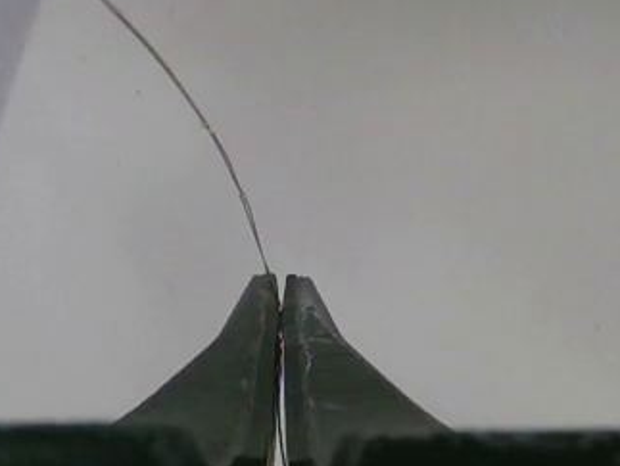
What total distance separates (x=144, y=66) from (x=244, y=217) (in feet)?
0.463

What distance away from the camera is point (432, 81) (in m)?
0.328

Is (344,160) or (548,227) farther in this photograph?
(344,160)

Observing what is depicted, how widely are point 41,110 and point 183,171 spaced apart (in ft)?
0.605

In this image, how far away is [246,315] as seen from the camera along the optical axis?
4.76 inches

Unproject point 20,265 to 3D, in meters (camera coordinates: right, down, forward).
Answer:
(-0.216, 0.024, 0.554)

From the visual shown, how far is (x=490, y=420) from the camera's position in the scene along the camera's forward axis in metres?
0.298

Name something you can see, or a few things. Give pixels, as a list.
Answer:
- thin light wire (133, 27)

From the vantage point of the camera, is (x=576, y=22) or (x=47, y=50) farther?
(x=47, y=50)

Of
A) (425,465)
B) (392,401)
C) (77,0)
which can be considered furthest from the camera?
(77,0)

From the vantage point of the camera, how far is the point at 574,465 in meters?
0.034

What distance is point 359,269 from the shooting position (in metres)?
0.345

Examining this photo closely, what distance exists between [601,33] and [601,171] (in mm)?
53

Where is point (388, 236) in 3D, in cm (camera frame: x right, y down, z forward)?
(3.5, 0.1, 33.7)

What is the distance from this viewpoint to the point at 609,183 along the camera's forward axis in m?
0.274

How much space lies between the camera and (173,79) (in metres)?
0.451

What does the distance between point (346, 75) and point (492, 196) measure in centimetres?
10.0

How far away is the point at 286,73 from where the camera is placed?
0.388 m
